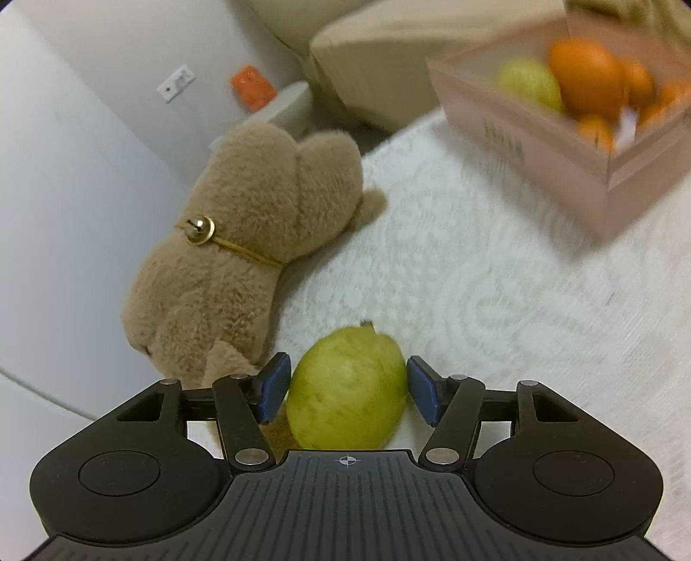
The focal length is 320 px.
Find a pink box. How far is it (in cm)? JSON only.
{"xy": [605, 191], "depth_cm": 11.6}
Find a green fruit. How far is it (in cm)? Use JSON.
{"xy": [349, 384], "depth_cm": 12.6}
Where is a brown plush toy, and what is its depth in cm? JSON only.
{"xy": [270, 199], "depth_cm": 19.2}
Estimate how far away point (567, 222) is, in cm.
16.6
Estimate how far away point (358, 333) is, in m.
0.14
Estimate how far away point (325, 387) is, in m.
0.13
